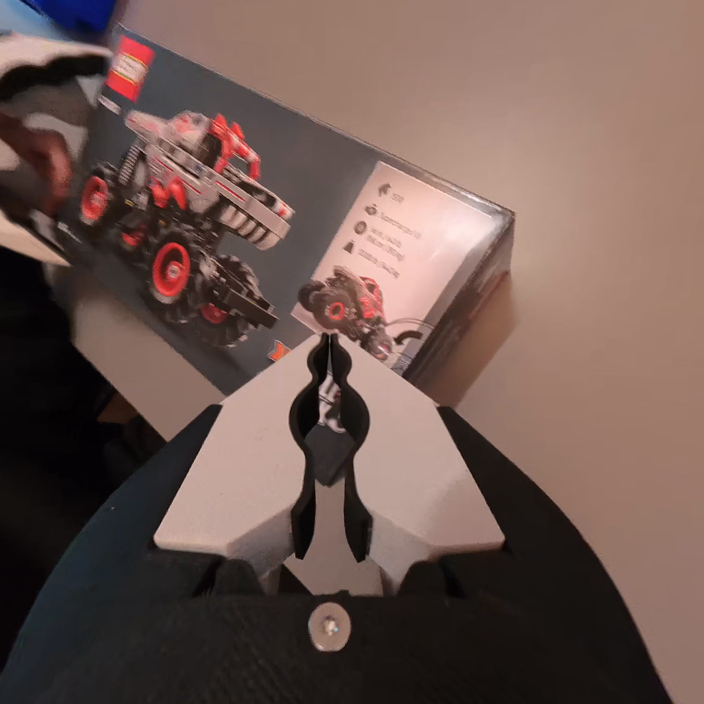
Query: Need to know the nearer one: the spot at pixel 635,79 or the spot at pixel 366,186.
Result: Between the spot at pixel 635,79 and the spot at pixel 366,186, the one closer to the camera is the spot at pixel 366,186.
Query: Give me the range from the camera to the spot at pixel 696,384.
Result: The camera is separated from the spot at pixel 696,384 by 196 mm.
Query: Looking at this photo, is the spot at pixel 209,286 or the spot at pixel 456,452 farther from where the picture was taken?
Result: Between the spot at pixel 209,286 and the spot at pixel 456,452, the more distant from the lens is the spot at pixel 209,286.
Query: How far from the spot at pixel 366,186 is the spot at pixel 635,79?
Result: The straight-line distance between the spot at pixel 635,79 and the spot at pixel 366,186 is 163 mm.
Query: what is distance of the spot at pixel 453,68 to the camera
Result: The estimated depth of the spot at pixel 453,68 from the camera is 244 mm.
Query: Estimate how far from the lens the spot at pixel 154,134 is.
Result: From the lens, the spot at pixel 154,134 is about 212 mm away.
